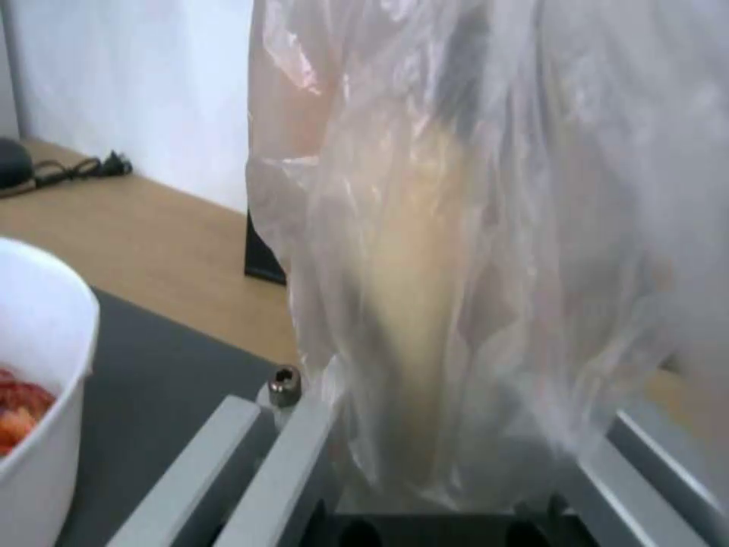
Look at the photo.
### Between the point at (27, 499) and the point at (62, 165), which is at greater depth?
The point at (62, 165), by depth.

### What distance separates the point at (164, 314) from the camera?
About 375 mm from the camera.

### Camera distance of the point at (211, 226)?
Somewhere near 541 mm.

